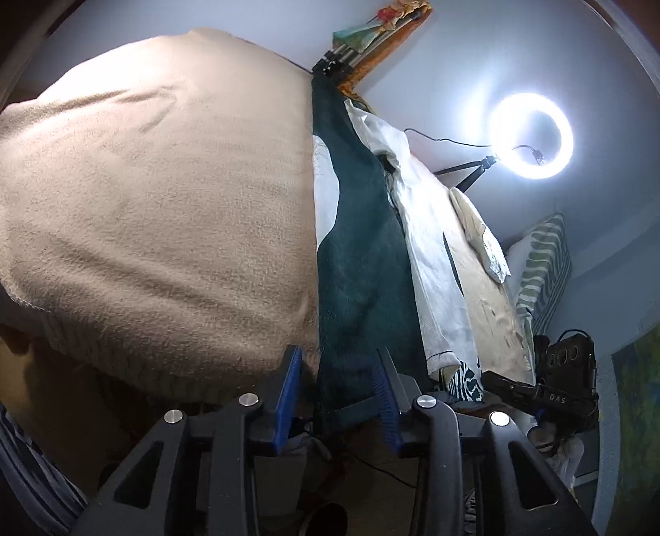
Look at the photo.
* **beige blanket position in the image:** (157, 198)
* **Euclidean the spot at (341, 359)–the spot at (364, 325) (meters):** 0.035
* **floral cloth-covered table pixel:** not visible
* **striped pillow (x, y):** (545, 268)
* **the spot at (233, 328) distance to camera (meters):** 0.111
